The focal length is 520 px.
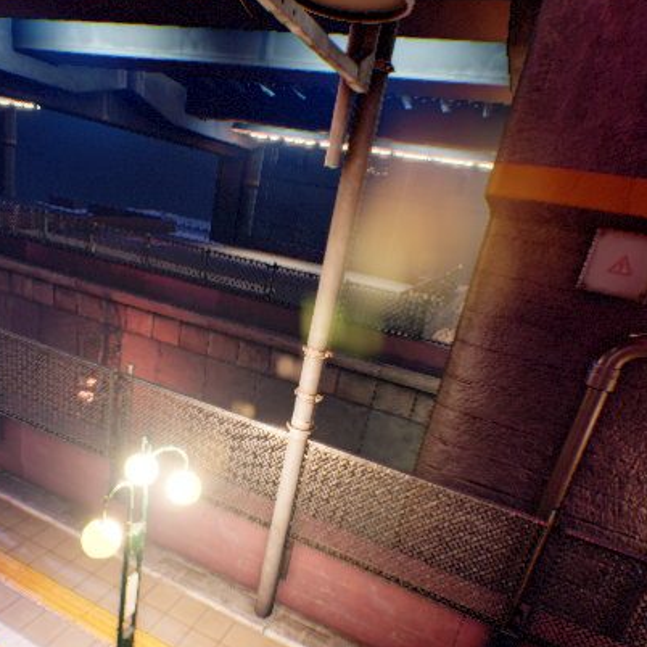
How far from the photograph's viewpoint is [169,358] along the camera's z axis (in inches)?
725

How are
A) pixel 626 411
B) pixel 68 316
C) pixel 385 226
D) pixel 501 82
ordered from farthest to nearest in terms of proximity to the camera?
pixel 385 226 → pixel 68 316 → pixel 501 82 → pixel 626 411

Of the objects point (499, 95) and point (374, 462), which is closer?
point (374, 462)

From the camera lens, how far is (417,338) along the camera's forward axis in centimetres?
1583

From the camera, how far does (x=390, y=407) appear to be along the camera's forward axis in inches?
627

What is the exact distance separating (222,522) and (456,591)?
8.63ft

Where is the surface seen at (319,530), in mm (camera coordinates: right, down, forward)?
(-60, 2360, 5596)

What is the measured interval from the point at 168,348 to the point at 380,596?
1476 cm

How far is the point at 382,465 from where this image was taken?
474 cm

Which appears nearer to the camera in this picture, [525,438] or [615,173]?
[615,173]

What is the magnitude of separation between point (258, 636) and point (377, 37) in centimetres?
558

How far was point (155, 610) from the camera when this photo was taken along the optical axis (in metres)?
5.10

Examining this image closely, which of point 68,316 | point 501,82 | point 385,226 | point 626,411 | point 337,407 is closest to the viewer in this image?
point 626,411

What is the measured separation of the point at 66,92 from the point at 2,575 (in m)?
22.4

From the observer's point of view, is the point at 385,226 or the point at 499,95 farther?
the point at 385,226

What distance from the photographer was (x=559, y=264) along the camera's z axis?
18.7 ft

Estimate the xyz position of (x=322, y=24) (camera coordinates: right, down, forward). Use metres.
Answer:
(-0.13, -6.06, 11.71)

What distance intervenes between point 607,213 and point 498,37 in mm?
7025

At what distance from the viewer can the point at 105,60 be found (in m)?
18.8

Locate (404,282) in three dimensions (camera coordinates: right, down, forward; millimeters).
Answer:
(5405, -2548, 37638)

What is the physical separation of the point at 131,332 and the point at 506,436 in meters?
15.9

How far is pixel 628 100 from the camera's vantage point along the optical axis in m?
5.31

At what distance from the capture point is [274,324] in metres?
17.0
